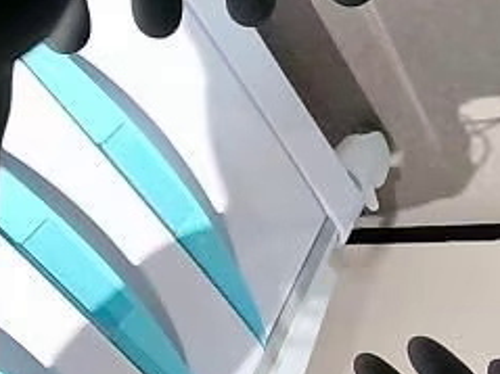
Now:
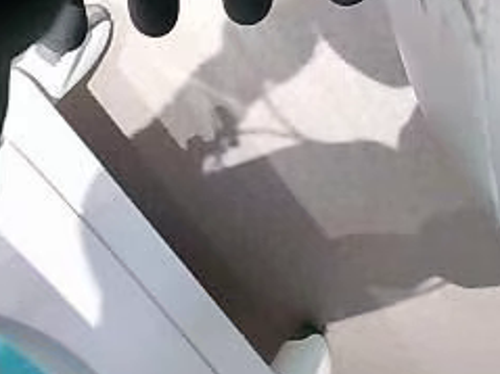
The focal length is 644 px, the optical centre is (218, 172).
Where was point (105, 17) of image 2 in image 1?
out of view
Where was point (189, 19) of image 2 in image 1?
out of view
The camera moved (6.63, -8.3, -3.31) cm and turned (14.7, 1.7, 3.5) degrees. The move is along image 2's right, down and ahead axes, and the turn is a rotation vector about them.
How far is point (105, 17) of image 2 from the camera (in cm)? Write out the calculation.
In image 1: out of view, so can't triangulate
Depth by eye ≈ 84.8 cm
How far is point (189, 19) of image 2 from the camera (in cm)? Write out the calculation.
In image 1: out of view, so can't triangulate
Depth by eye ≈ 84.6 cm
